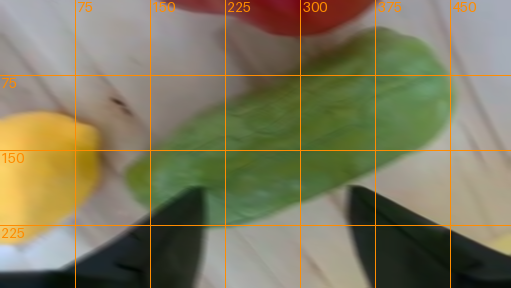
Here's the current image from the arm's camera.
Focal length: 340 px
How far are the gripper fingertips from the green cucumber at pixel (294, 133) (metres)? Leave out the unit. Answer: 0.023
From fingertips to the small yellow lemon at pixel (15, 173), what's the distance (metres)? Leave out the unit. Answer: 0.095
